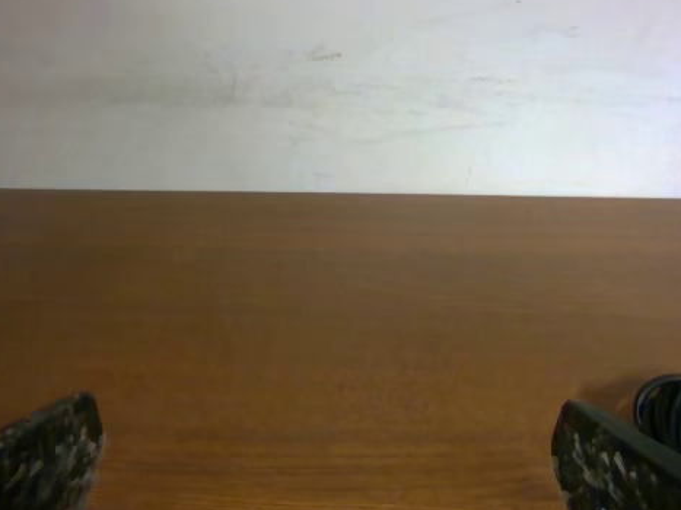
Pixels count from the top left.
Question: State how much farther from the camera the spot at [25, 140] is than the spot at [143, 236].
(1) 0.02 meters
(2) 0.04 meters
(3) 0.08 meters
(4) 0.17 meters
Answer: 3

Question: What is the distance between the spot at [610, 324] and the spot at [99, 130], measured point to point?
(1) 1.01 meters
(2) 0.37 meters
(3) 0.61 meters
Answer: 3

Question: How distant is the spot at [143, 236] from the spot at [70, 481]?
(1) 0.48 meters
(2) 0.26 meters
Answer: 1

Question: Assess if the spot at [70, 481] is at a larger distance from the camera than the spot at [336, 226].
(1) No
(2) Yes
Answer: 1

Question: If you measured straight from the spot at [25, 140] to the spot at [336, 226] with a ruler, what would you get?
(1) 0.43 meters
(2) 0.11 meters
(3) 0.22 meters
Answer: 1

